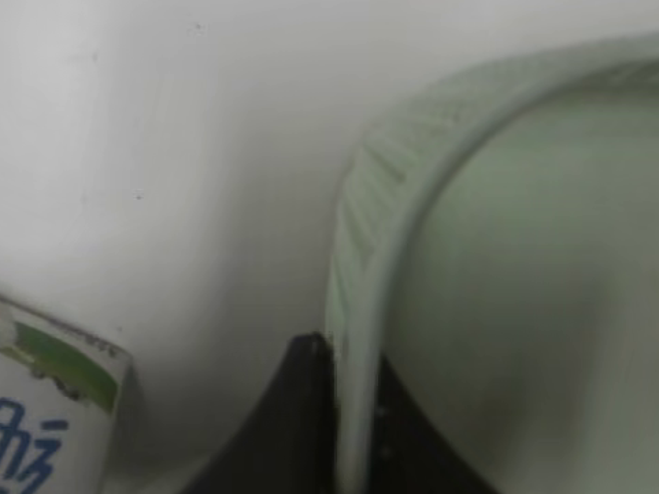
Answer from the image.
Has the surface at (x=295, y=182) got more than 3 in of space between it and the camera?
Yep
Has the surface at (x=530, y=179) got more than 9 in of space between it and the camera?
Nope
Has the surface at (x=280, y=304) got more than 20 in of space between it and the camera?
Nope
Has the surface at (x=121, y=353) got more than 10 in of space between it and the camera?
Nope
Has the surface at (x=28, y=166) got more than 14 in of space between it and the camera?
Nope
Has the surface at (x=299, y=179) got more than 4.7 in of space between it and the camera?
Yep
